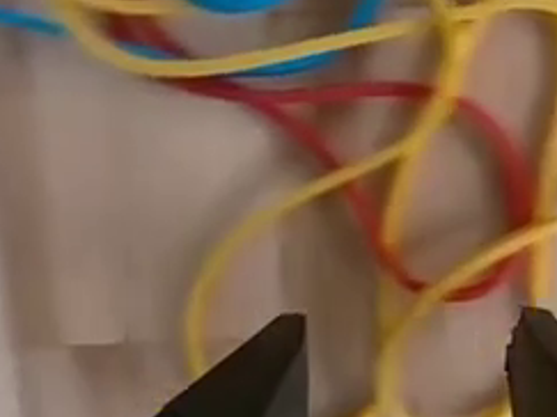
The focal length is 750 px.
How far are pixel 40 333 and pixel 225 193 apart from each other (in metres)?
0.038

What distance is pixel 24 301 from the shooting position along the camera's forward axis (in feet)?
0.400

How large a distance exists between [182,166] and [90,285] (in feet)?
0.080

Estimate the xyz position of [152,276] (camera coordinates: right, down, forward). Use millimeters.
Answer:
(-19, 11, 119)

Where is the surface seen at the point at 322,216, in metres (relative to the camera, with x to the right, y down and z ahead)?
(0.007, 0.001, 0.116)

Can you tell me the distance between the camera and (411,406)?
12.1 centimetres

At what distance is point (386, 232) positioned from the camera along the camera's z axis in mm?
113

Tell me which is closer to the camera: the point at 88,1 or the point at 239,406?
the point at 239,406

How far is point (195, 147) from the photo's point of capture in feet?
0.377

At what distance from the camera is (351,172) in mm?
111

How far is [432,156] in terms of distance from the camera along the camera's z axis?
0.368ft

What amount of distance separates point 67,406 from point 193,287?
3.0 cm

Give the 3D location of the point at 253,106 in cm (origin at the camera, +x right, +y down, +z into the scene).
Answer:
(-0.3, -1.5, 11.2)

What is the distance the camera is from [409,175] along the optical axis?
111mm

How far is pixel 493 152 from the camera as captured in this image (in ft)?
0.366

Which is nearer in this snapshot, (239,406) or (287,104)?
(239,406)

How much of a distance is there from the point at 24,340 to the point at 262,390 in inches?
2.31

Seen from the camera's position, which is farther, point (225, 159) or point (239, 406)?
point (225, 159)

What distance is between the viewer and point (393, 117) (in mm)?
112

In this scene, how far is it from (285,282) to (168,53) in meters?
0.039

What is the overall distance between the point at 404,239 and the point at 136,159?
4.3cm
